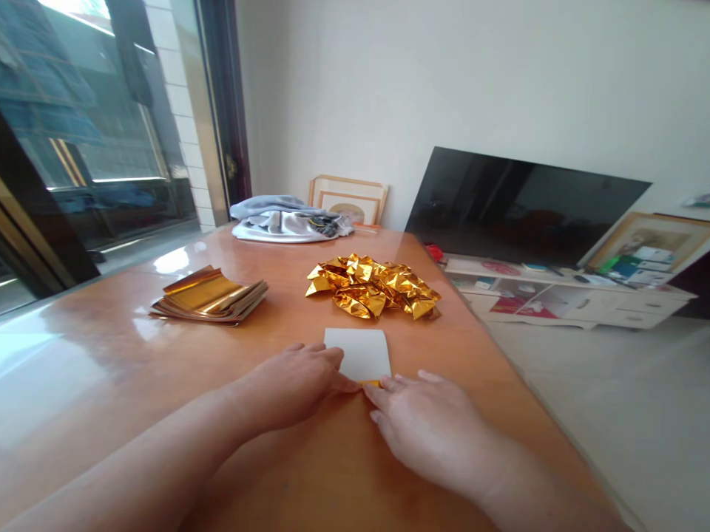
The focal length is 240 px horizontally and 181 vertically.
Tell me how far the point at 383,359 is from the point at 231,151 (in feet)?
4.586

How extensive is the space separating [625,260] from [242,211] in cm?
253.5

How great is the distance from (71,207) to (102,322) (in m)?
0.913

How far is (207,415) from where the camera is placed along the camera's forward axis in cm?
18.3

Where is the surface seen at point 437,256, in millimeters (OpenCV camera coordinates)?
(499, -75, 1402)

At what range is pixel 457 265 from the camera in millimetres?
1474

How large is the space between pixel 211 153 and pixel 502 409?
1.570 meters

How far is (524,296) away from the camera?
1.798 meters

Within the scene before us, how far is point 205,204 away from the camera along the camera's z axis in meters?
1.429

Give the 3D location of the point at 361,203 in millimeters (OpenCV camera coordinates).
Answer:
(50, -538, 1558)

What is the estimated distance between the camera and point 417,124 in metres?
1.251

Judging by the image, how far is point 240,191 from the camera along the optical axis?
4.377ft

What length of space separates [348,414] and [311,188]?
1.576 meters

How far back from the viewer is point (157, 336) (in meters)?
0.386

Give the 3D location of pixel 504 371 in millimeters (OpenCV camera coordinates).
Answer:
(240, 224, 358)

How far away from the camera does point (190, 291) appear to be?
439mm

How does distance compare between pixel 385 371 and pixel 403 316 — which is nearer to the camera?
pixel 385 371

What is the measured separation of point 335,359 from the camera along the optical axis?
0.937ft

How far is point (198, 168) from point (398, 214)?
114.0 centimetres
